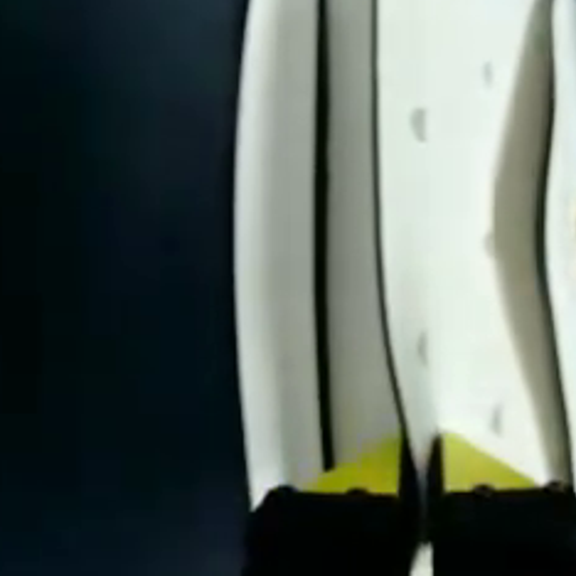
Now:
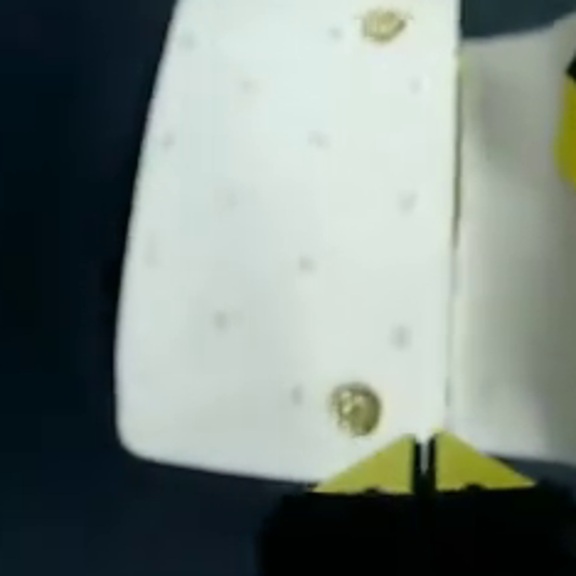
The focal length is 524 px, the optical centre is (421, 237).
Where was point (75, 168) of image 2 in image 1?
[175, 66]
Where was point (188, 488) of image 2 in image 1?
out of view
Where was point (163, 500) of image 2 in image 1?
out of view
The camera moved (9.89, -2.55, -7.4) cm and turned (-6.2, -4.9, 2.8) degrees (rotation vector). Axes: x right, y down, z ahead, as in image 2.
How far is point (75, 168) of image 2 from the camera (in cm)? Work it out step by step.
Match in image 1: (175, 66)
Lens distortion: too large to triangulate
Depth by eye ≈ 19.9 cm
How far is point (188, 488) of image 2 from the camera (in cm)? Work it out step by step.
Match in image 1: out of view, so can't triangulate
Depth by eye ≈ 22.1 cm
